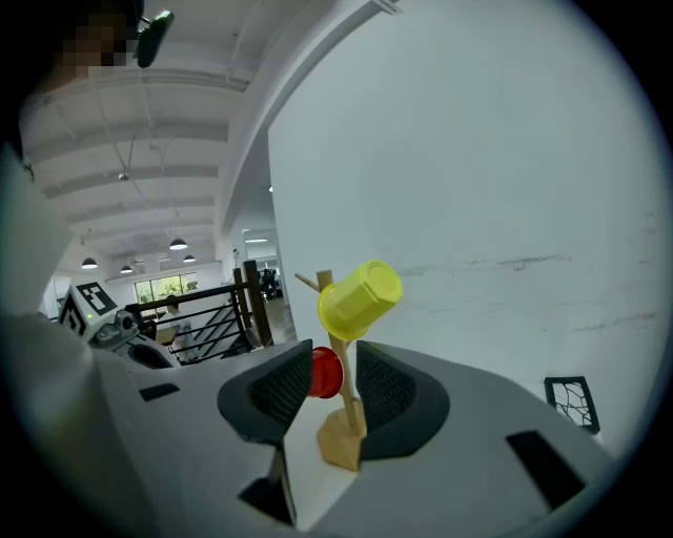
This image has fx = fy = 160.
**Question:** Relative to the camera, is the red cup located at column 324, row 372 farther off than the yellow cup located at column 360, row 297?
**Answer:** Yes.

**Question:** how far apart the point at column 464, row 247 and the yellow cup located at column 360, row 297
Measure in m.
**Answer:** Roughly 0.307 metres in a straight line.

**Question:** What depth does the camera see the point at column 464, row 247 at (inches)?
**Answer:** About 11.4 inches from the camera.

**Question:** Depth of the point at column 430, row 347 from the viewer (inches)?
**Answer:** 14.3 inches.

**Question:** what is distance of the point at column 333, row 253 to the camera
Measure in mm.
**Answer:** 590 millimetres or so.

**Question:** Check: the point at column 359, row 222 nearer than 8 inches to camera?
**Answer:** No.

